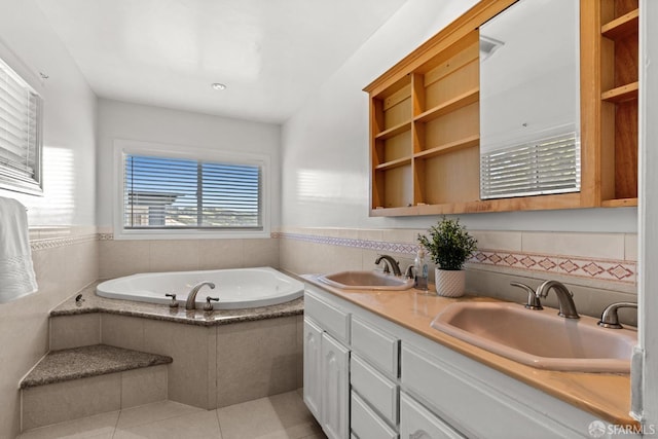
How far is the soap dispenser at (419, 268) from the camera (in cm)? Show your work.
Opposite edges: (421, 246), (420, 290)
True size ≈ 21.5 cm
Size in pixels = sqrt((421 - 420)^2 + (290 - 246)^2) = 44 px
Focal length ≈ 330 px
Depth = focal length * true size / size in pixels = 330 * 21.5 / 44 = 161.2 cm
